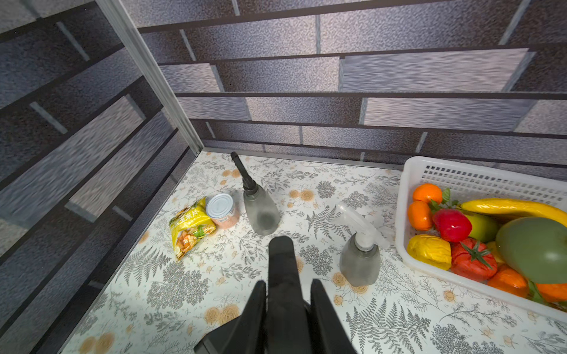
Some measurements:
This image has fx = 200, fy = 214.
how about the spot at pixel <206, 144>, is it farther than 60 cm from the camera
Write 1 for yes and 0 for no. 1
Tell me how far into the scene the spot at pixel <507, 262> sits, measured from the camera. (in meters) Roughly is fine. That's 0.35 m.
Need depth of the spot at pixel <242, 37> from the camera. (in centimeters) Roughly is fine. 50 cm, roughly.
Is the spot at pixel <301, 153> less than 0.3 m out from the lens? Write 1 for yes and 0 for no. 0
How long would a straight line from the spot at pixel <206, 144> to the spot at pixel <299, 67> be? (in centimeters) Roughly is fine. 50 cm
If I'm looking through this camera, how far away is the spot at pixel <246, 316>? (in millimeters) Roughly 70 mm from the viewpoint.
